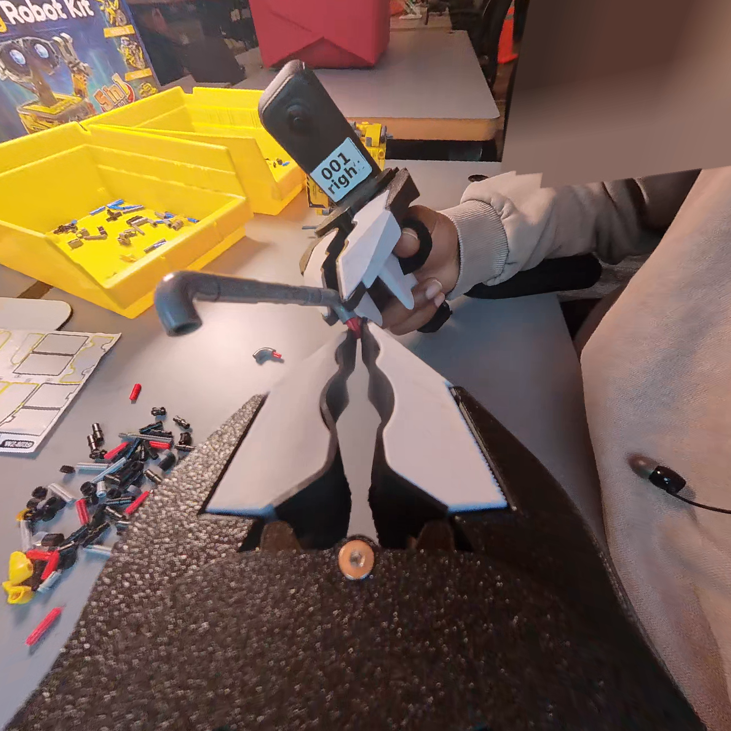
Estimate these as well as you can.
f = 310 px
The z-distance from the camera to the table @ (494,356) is 29 centimeters.
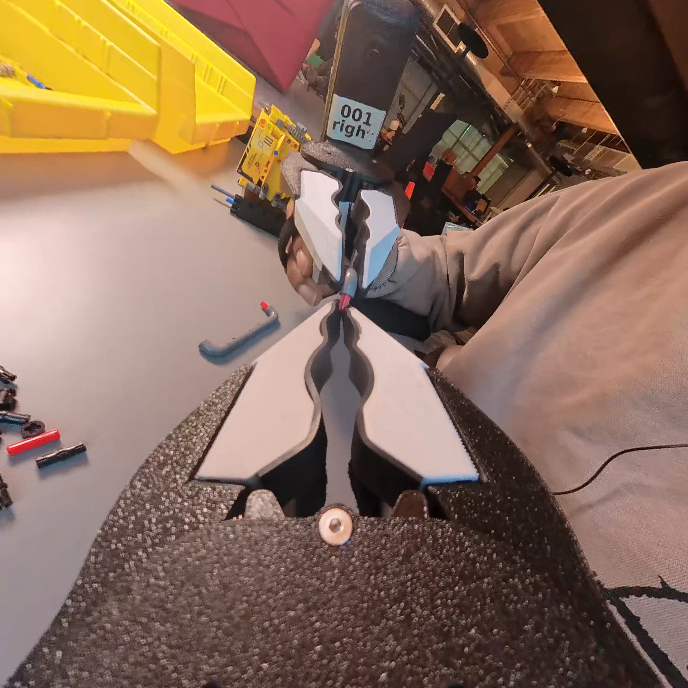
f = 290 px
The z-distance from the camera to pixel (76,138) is 23 centimeters.
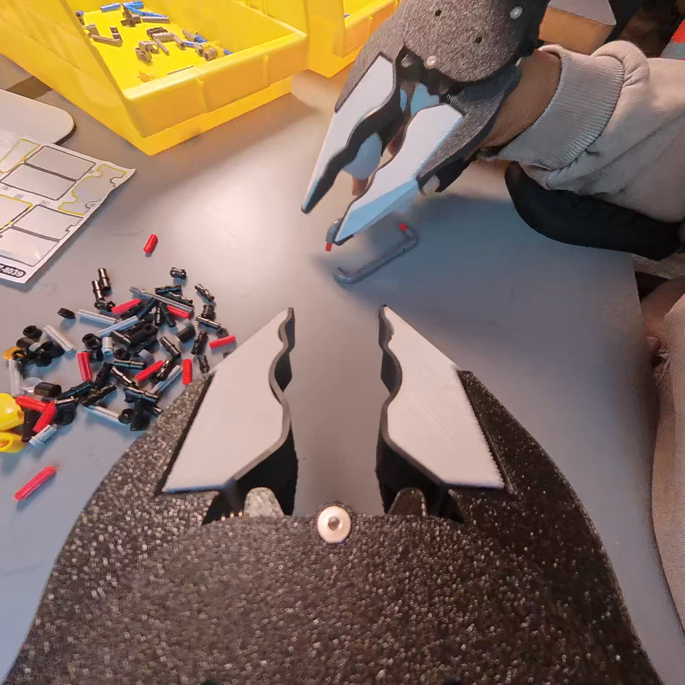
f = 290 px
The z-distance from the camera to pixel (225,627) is 4 centimeters.
